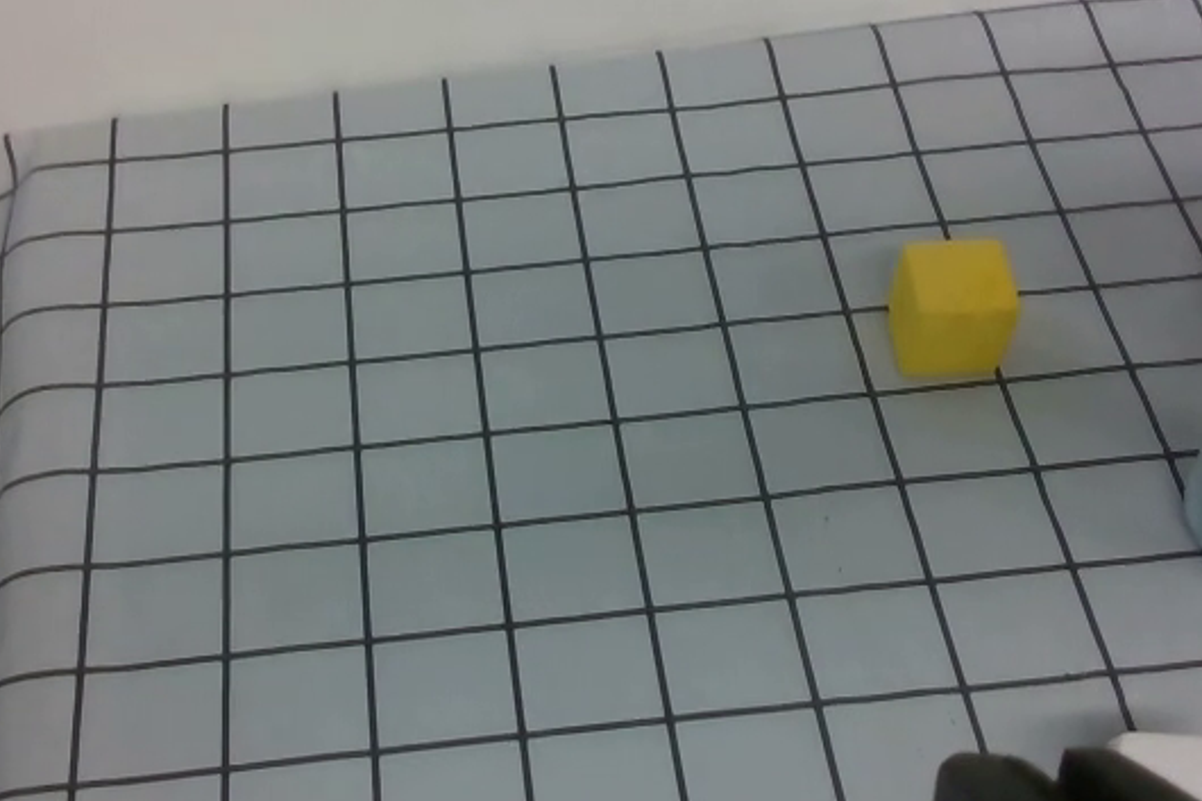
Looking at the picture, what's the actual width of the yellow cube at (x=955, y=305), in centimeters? 5.3 cm
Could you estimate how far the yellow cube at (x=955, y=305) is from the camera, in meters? About 0.543 m from the camera.
